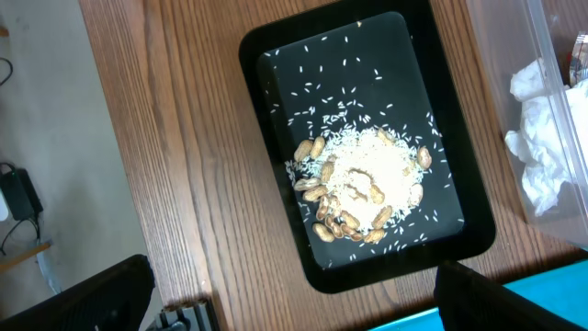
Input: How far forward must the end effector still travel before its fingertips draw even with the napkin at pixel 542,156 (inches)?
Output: That'd be 7.0 inches.
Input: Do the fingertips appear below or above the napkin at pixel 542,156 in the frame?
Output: In the frame, the fingertips are below the napkin at pixel 542,156.
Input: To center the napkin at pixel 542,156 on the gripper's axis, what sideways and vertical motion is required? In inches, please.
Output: You'd move 9.0 inches right and 1.5 inches down.
